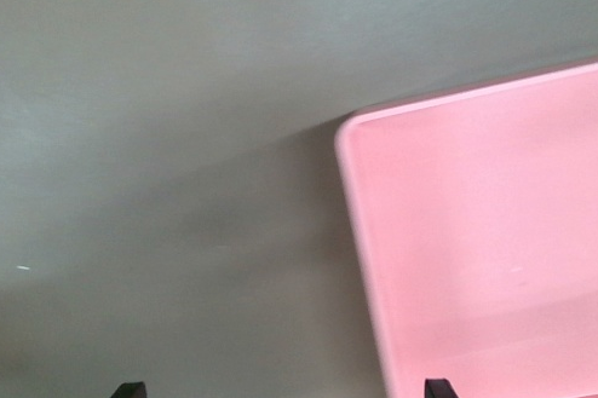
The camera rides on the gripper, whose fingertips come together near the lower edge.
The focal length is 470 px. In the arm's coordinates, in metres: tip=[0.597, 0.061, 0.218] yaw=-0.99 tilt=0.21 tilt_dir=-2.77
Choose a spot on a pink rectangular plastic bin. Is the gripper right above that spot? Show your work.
Pink rectangular plastic bin: pixel (525, 209)
Spot straight below the gripper: (312, 203)
Offset right in the picture ≈ 0.170 m
Offset up in the picture ≈ -0.006 m
Picture right, in the arm's axes = (cos(yaw), sin(yaw)) = (cos(-0.99), sin(-0.99)) = (0.549, -0.836)
Picture up, in the arm's axes = (-sin(yaw), cos(yaw)) = (0.836, 0.549)
Move = offset right · picture right + offset up · picture up = 0.170 · (0.549, -0.836) + (-0.006) · (0.836, 0.549) = (0.088, -0.145) m
Goal = tip + move = (0.597, 0.061) + (0.088, -0.145) = (0.685, -0.084) m
Length of the move = √(0.088² + (-0.145)²) = 0.170 m
Lined up (within 0.02 m)? 0.170 ≥ 0.02, so no
